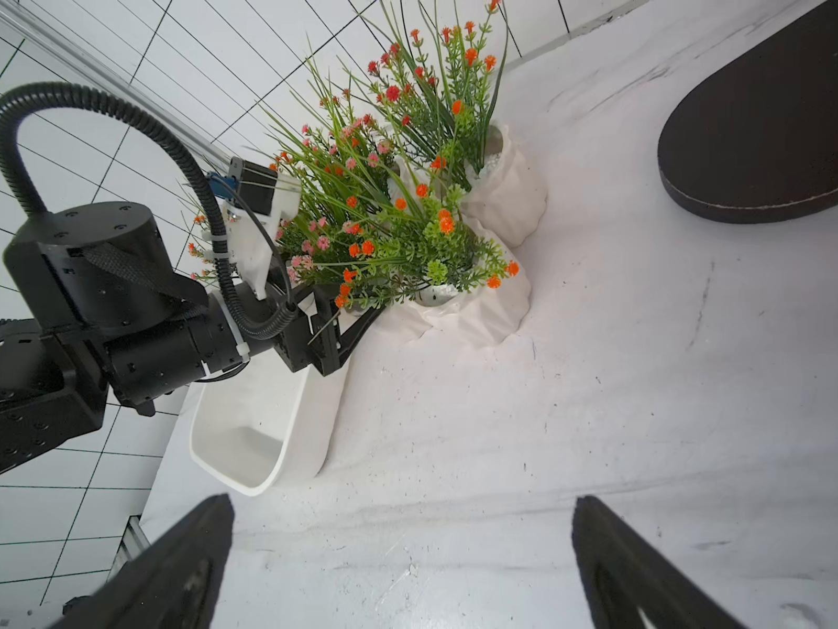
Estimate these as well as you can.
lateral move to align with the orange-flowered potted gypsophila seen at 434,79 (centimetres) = right: 2.3
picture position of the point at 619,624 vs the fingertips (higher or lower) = lower
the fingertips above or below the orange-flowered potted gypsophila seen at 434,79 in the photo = below
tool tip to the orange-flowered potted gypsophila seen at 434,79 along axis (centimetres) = 25.3
